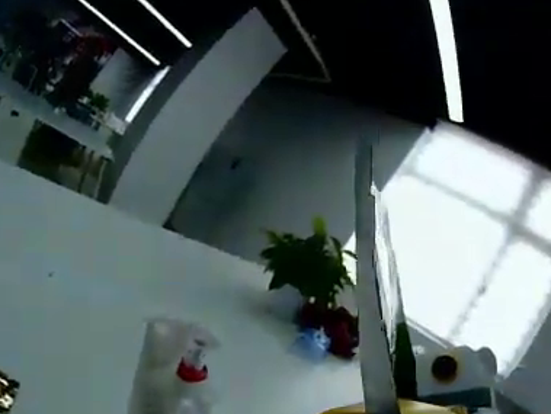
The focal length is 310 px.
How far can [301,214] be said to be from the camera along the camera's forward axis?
9.369 ft

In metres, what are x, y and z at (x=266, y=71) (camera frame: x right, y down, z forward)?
(-0.180, -1.383, 2.979)

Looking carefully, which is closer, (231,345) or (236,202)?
(231,345)

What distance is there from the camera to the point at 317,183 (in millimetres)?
2899

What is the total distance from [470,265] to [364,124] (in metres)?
1.715

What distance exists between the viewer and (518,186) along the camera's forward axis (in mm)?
1978

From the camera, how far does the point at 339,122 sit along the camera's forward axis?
3.084m

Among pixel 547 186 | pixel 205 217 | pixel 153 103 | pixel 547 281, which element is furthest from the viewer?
pixel 205 217

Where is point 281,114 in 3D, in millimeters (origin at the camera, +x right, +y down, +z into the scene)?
(13, -1074, 3490)

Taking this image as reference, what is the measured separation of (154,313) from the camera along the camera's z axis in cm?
61.8

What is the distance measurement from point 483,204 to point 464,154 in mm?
514

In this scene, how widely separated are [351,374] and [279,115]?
3.078 metres

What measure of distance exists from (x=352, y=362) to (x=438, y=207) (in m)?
1.771

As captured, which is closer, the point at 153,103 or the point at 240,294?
the point at 240,294

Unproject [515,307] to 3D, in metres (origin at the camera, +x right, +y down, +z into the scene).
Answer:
(1.729, 0.692, 1.659)

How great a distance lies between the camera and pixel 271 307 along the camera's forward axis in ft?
3.577

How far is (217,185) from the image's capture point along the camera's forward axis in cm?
348.3

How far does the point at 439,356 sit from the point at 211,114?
115.81 inches

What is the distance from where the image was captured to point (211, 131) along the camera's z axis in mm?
2954

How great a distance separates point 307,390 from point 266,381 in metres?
0.118

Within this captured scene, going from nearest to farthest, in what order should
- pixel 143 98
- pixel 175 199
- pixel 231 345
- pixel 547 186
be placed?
pixel 231 345 → pixel 547 186 → pixel 175 199 → pixel 143 98

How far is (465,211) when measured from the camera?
2148mm

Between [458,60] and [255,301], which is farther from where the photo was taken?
[458,60]
